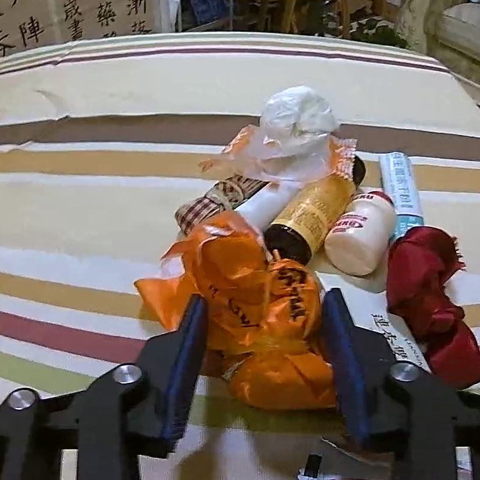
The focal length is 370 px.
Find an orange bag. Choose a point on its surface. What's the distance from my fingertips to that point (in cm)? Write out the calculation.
Where the fingertips would meet: pixel (263, 308), depth ~ 13.1 cm
Orange bag: pixel (264, 306), depth ~ 11.2 cm
Forward = object depth - fingertip depth = 11.2 - 13.1 = -1.9 cm
Right of the fingertips ~ 0.0 cm
Down from the fingertips ~ -0.6 cm
Distance = sqrt(forward**2 + right**2 + down**2) = sqrt((-1.9)**2 + 0.0**2 + (-0.6)**2) = 2.0 cm
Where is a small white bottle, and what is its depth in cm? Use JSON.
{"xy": [357, 242], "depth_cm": 14.5}
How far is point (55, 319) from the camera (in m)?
0.137
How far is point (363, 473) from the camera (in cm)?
9.9
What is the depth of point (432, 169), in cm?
21.1
